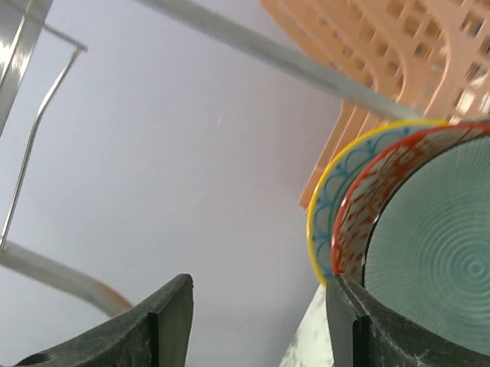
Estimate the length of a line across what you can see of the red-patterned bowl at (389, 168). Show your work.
Real span ≈ 8.4 cm
Opposite edges: (330, 260), (453, 125)
Span in the image = sqrt((453 - 330)^2 + (260 - 125)^2) = 183 px
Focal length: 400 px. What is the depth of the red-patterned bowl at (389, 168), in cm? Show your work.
Distance from the camera = focal length * real span / span in the image = 400 * 8.4 / 183 = 18.4 cm
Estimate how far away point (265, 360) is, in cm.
70.5
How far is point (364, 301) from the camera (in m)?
0.110
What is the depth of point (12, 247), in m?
0.264
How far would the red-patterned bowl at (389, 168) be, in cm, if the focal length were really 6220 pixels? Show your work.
Distance from the camera = focal length * real span / span in the image = 6220 * 8.4 / 183 = 285.5 cm
